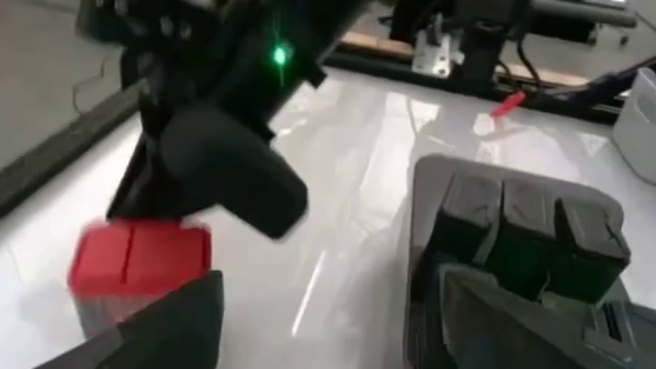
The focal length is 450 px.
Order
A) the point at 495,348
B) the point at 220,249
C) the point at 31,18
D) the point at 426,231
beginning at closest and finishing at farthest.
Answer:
the point at 495,348, the point at 426,231, the point at 220,249, the point at 31,18

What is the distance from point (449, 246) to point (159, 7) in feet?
0.663

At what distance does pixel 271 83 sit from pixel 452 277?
0.150 m

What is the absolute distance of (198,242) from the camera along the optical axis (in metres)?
0.221

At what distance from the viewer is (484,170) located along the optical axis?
0.315 meters

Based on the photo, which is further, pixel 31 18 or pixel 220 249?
pixel 31 18

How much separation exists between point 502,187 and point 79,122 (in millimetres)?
384

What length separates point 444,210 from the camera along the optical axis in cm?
26.8

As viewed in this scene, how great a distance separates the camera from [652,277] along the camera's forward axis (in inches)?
15.07

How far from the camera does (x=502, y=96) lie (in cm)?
62.7

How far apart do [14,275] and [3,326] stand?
0.139ft

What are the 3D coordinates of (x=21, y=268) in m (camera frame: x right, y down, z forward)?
(-0.213, 0.058, 0.291)

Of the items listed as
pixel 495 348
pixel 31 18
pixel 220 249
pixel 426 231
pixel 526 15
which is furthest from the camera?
pixel 31 18

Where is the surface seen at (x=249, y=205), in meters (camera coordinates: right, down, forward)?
(-0.031, 0.008, 0.175)

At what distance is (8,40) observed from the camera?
2555 millimetres

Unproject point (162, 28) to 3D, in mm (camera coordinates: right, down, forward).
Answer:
(-73, -68, 195)

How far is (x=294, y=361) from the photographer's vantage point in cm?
26.9

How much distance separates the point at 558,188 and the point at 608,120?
1.238ft

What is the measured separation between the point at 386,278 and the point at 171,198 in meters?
0.178

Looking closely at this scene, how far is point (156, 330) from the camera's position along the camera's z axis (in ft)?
0.229

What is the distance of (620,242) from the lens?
26.4 cm

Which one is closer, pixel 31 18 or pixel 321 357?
pixel 321 357
